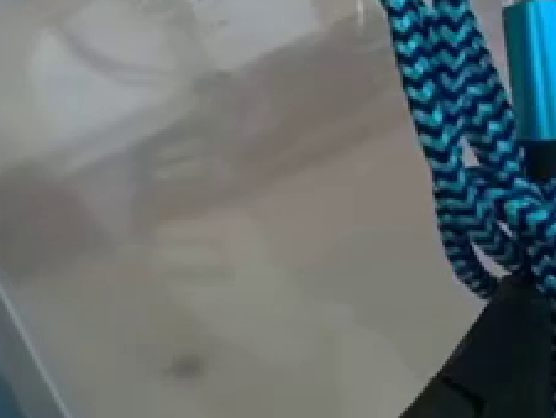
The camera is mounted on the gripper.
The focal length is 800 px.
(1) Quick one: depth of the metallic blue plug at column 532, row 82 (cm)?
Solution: approximately 9.9cm
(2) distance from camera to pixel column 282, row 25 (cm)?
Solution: approximately 16.5cm
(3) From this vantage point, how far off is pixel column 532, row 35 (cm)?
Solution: approximately 9.9cm
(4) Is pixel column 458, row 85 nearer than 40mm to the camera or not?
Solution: nope
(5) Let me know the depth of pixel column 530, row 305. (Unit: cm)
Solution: approximately 9.0cm
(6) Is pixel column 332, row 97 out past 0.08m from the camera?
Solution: yep
